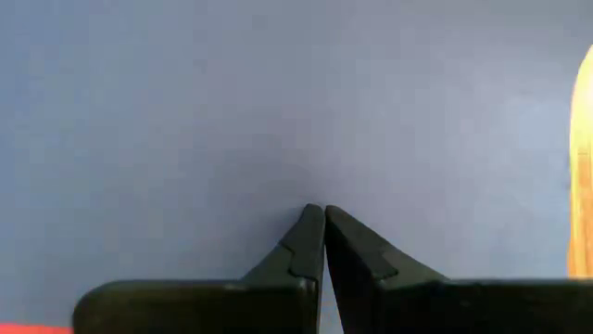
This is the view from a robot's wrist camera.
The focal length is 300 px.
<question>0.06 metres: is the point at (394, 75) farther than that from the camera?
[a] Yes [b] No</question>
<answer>[a] Yes</answer>
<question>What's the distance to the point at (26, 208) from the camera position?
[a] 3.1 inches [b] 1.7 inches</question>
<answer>[a] 3.1 inches</answer>
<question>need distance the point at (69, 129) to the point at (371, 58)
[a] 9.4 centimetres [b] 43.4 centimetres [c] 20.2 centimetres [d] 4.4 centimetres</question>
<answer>[a] 9.4 centimetres</answer>
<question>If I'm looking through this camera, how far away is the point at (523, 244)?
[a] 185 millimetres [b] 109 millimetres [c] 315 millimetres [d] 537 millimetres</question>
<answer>[b] 109 millimetres</answer>
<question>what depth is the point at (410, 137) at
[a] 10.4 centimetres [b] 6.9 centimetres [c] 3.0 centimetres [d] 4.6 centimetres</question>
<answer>[a] 10.4 centimetres</answer>
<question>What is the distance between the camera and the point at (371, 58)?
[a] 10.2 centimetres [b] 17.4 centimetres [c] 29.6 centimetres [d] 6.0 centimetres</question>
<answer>[a] 10.2 centimetres</answer>
